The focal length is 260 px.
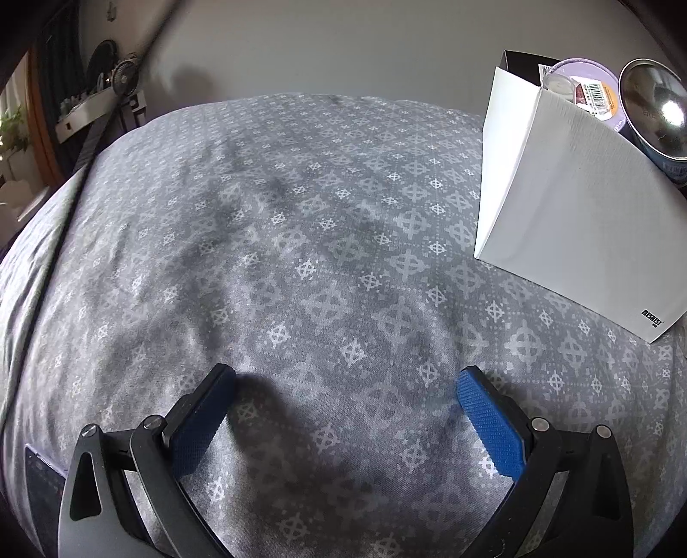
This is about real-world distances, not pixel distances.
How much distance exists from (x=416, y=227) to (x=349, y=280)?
0.07 m

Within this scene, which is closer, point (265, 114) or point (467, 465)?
point (467, 465)

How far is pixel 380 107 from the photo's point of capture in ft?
1.16

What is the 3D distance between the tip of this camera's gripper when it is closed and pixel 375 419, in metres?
0.04

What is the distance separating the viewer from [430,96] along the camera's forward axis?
841 mm

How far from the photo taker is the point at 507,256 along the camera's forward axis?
14.2cm

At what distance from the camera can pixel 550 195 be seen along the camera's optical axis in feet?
0.33

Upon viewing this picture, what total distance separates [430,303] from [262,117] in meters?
0.38

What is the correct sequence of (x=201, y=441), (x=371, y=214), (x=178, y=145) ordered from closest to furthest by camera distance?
(x=201, y=441) < (x=371, y=214) < (x=178, y=145)

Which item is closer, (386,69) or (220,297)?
(220,297)

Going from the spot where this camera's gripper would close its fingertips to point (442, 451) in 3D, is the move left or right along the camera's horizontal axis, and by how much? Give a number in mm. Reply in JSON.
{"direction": "right", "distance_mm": 38}

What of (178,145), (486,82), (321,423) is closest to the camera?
(321,423)

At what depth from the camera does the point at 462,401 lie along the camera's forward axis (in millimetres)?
99

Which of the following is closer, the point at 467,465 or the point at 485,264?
the point at 467,465

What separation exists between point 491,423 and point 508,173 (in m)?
0.12

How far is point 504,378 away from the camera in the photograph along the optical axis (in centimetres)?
10.6

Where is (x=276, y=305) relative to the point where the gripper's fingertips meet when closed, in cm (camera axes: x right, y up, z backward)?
(-3.6, 2.8, -0.4)

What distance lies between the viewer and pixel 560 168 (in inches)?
3.43

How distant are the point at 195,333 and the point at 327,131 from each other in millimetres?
273

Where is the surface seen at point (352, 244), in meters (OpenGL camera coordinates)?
(0.004, 0.028, -0.161)

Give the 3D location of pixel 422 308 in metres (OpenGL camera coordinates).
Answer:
(0.039, -0.010, -0.132)

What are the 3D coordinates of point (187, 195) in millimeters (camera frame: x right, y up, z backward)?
(-145, 87, -205)

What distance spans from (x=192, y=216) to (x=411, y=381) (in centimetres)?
19.4

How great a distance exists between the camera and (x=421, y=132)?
0.949 ft

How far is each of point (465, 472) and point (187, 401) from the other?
0.11m

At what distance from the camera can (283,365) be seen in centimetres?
11.3

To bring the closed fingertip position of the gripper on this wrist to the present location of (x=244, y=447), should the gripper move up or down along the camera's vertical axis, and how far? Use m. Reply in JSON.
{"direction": "down", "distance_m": 0.028}
